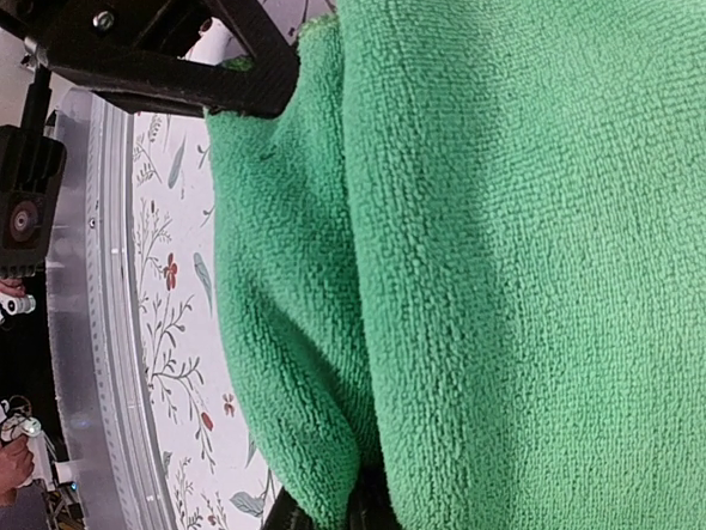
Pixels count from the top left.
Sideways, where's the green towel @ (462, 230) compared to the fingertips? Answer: Close to 2.4 centimeters right.
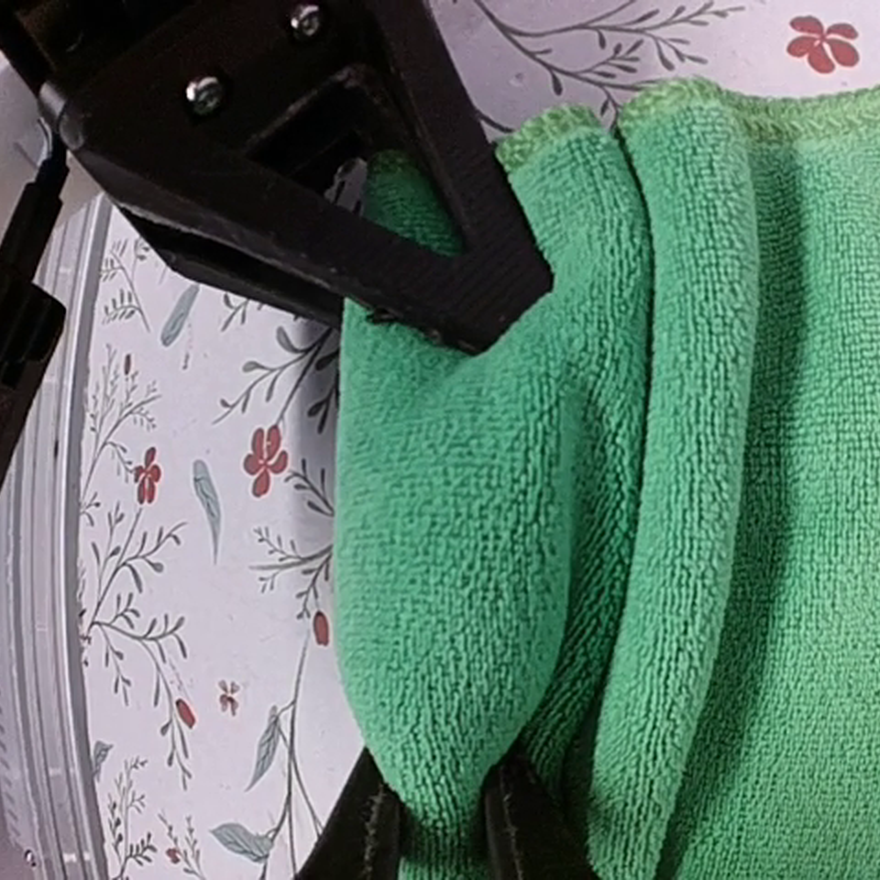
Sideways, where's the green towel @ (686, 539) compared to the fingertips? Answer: Close to 3.3 centimeters right.
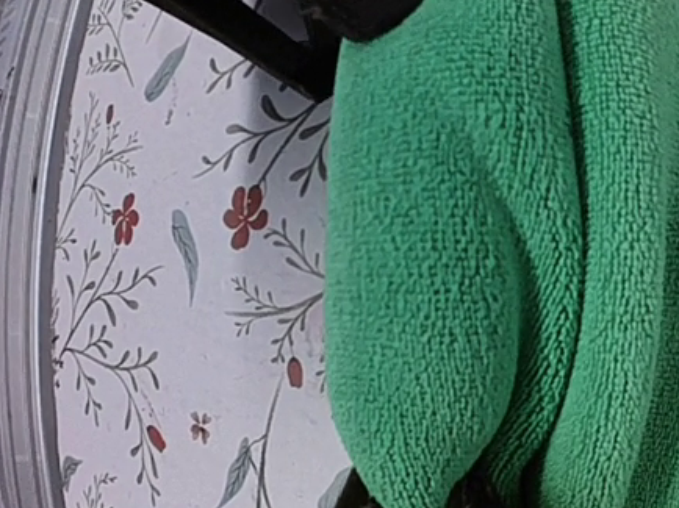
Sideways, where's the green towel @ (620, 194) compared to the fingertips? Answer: Close to 3.3 centimeters right.
